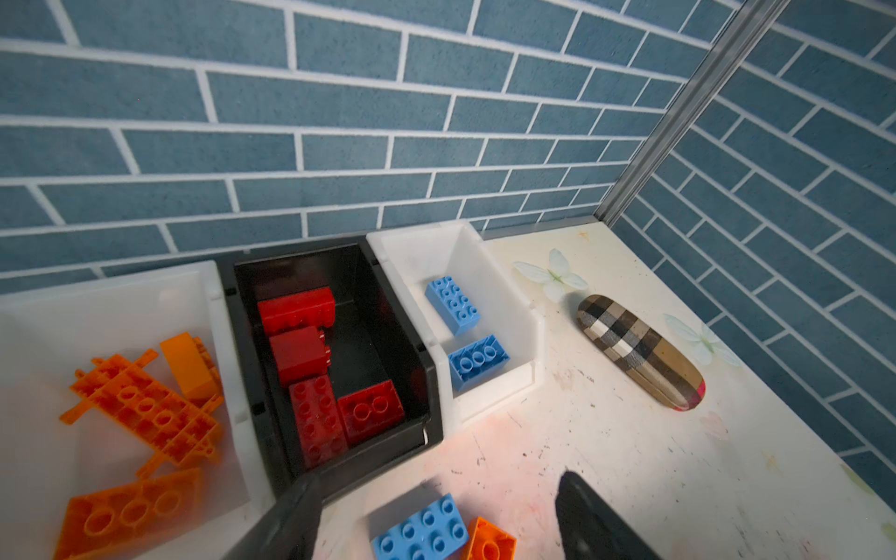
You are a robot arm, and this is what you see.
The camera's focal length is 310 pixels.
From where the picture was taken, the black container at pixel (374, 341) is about 31.3 cm away.
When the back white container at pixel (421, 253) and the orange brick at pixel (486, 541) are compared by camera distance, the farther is the back white container.
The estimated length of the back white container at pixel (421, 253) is 18.2 cm.
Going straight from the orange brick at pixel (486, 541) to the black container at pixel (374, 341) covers 18.0 cm.
